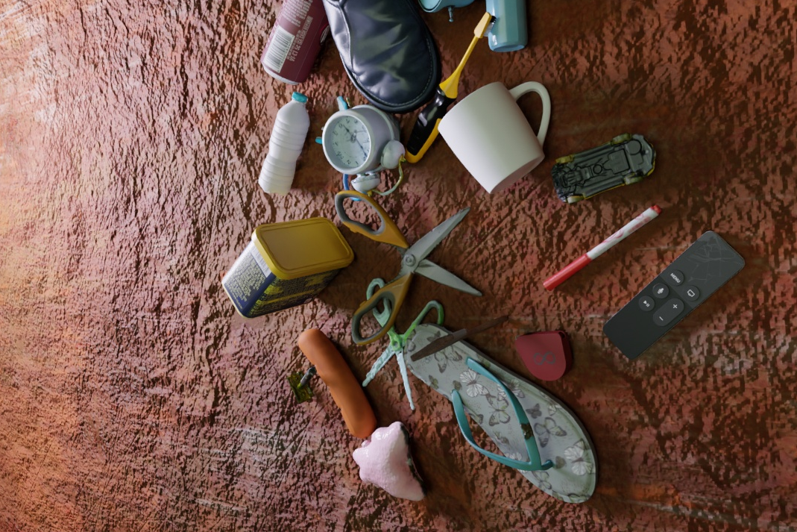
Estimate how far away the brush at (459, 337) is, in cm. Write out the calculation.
Edges: (409, 358), (506, 315)
Real size parallel to the image plane ≈ 11.0 cm
Apparent size = √((506 - 409)² + (358 - 315)²) = 106 px
Focal length ≈ 680 px
Distance from the camera = focal length × real size / apparent size = 680 × 11.0 / 106 = 70.6 cm
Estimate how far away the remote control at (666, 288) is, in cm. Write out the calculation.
Edges: (616, 346), (729, 244)
Real size parallel to the image plane ≈ 14.6 cm
Apparent size = √((729 - 616)² + (346 - 244)²) = 152 px
Distance from the camera = focal length × real size / apparent size = 680 × 14.6 / 152 = 65.3 cm
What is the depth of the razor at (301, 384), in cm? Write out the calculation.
Edges: (309, 367), (309, 401)
Real size parallel to the image plane ≈ 4.6 cm
Apparent size = 401 - 367 = 34 px
Distance from the camera = focal length × real size / apparent size = 680 × 4.6 / 34 = 92.0 cm
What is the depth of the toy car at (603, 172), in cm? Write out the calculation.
Edges: (553, 184), (654, 149)
Real size parallel to the image plane ≈ 10.4 cm
Apparent size = √((654 - 553)² + (184 - 149)²) = 107 px
Distance from the camera = focal length × real size / apparent size = 680 × 10.4 / 107 = 66.1 cm
